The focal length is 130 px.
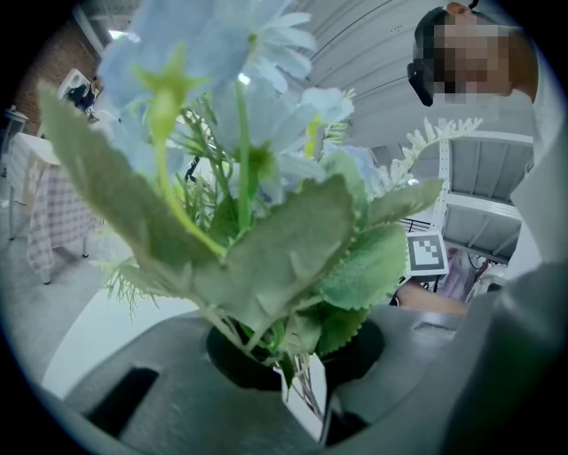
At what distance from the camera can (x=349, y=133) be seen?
5.890ft

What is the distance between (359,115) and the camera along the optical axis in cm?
148.1

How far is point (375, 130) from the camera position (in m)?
1.469
